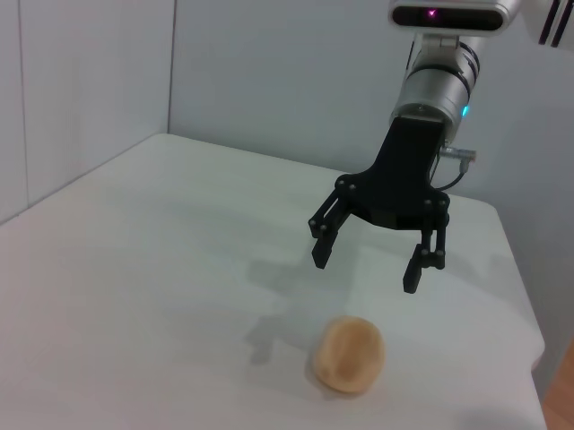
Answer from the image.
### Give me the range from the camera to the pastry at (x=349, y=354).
Roughly 0.458 m from the viewpoint.

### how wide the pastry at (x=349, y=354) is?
My estimate is 0.055 m.

